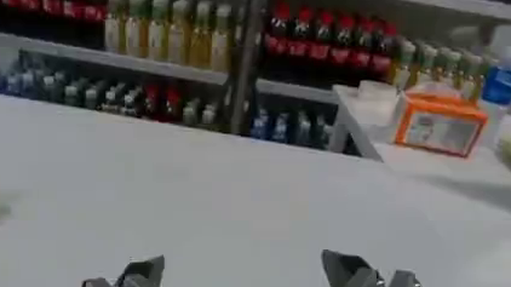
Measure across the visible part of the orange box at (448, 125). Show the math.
Physical span: about 15.4 cm
Edges: (395, 115), (479, 132)
Apparent span = sqrt((479 - 395)^2 + (132 - 115)^2) = 86 px
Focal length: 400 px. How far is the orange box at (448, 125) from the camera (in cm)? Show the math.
Depth = focal length * physical span / apparent span = 400 * 15.4 / 86 = 71.6 cm
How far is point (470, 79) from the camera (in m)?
1.33
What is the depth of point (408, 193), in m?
0.58
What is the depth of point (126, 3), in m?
1.33
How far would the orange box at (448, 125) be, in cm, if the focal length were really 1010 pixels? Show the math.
Depth = focal length * physical span / apparent span = 1010 * 15.4 / 86 = 180.9 cm
